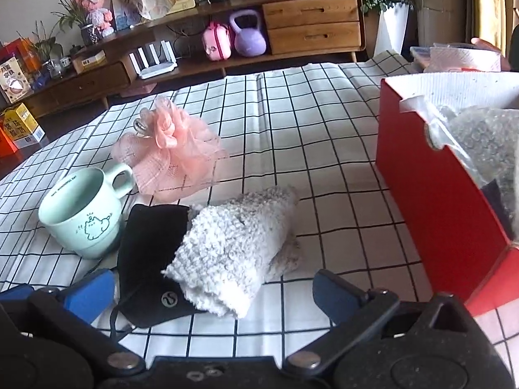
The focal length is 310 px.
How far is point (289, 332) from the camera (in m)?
0.220
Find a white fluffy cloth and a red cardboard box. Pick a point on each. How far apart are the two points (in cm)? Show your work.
White fluffy cloth: pixel (238, 243), depth ≈ 23.1 cm
Red cardboard box: pixel (469, 258), depth ≈ 14.4 cm
Gap in the image plane ≈ 14.6 cm
Depth gap = 23.1 − 14.4 = 8.7 cm
Distance = √(gap in the image plane² + depth gap²) = √(14.6² + 8.7²) = 17.0 cm
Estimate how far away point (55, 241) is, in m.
0.373
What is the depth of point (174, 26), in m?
1.750
